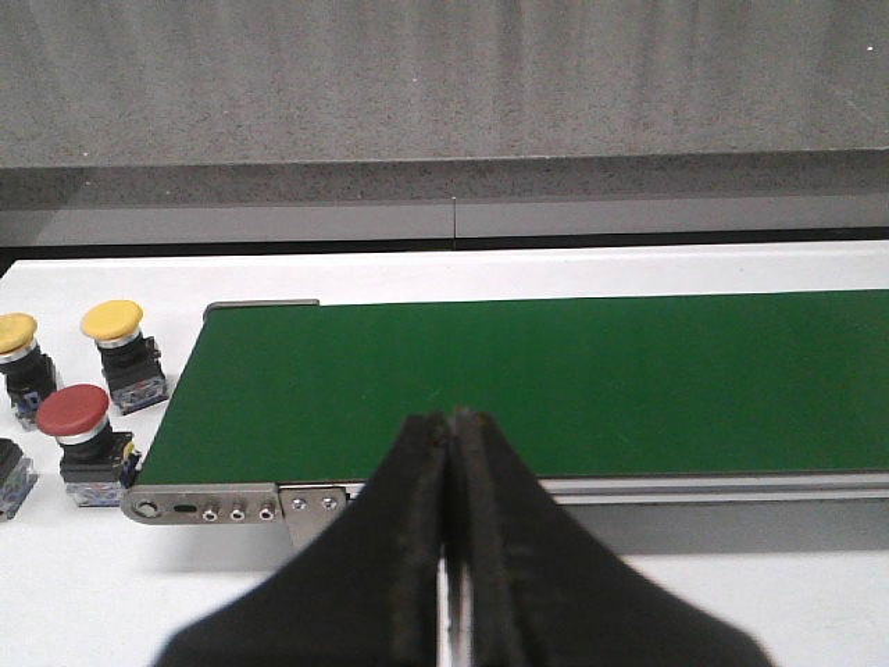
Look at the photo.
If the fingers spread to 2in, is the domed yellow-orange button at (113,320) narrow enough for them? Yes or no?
yes

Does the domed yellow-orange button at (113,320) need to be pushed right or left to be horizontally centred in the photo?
right

